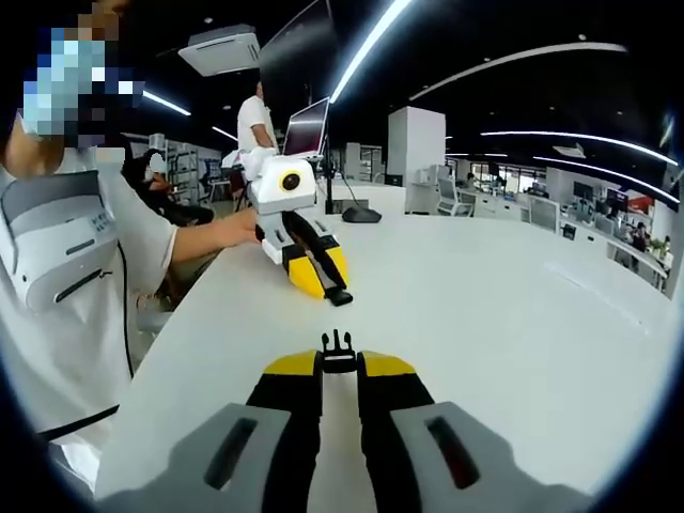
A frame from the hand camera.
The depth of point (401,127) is 14.7 ft.
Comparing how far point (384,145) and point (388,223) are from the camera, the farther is point (384,145).
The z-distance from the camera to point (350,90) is 12.5 ft.
